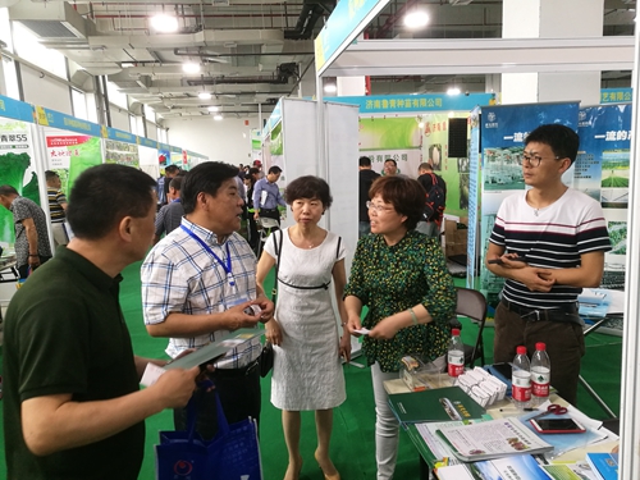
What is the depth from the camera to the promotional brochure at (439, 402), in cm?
185.0
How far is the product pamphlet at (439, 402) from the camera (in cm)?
185.0
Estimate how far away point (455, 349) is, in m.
1.998
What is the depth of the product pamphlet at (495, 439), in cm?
158.8
